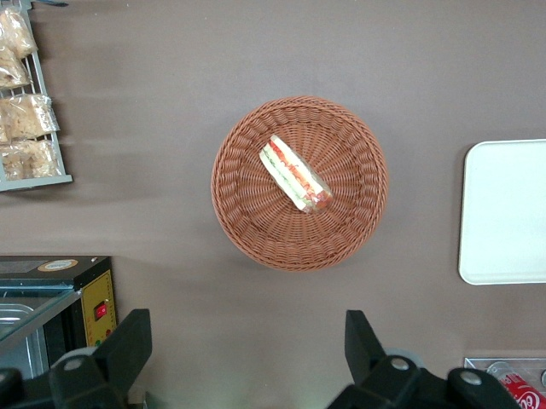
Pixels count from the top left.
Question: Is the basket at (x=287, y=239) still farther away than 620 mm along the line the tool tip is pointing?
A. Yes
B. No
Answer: B. No

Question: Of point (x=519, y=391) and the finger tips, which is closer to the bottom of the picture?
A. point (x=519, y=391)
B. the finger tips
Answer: A. point (x=519, y=391)

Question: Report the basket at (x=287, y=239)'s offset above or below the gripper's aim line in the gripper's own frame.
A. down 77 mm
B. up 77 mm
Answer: A. down 77 mm

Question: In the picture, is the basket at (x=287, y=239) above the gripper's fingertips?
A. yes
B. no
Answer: A. yes

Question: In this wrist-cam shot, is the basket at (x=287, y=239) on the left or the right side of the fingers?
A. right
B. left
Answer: A. right

